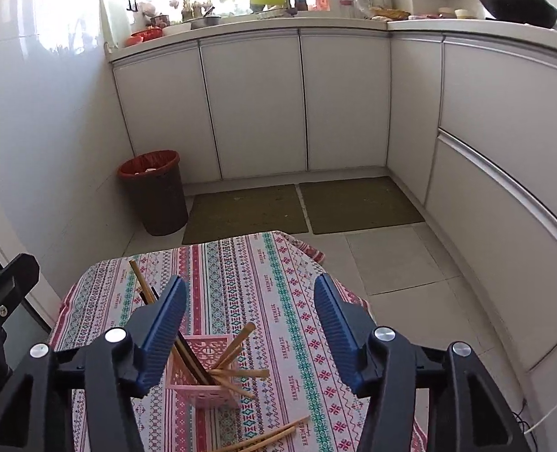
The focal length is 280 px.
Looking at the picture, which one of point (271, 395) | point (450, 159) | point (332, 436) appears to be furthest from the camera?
point (450, 159)

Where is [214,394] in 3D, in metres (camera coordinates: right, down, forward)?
(-0.072, 0.203, 0.280)

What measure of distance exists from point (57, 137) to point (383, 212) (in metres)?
1.237

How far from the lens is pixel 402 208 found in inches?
44.37

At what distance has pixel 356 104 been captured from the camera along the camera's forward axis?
43.00 inches

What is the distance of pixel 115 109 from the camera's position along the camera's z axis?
0.947 metres

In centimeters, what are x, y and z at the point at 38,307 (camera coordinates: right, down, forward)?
(-48.9, 18.1, 39.4)

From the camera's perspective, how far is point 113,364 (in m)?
0.062

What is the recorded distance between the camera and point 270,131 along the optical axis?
1.144 metres

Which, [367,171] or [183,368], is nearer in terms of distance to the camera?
[183,368]

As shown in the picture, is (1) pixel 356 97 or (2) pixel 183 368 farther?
(1) pixel 356 97

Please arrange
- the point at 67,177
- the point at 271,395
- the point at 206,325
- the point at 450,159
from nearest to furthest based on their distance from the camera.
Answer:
1. the point at 271,395
2. the point at 206,325
3. the point at 67,177
4. the point at 450,159

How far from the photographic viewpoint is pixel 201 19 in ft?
3.536

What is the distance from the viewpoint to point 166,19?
1200 millimetres

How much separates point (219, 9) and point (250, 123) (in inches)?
34.30

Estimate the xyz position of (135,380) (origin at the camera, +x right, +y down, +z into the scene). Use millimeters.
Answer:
(-40, 46, 63)

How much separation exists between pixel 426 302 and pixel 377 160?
76.7cm

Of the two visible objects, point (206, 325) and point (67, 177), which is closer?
point (206, 325)

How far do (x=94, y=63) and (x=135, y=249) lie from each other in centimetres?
78.3

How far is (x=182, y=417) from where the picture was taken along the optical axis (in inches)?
12.14

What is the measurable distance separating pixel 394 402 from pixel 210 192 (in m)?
1.333

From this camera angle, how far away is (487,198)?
603mm

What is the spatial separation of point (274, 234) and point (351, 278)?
36.8 centimetres
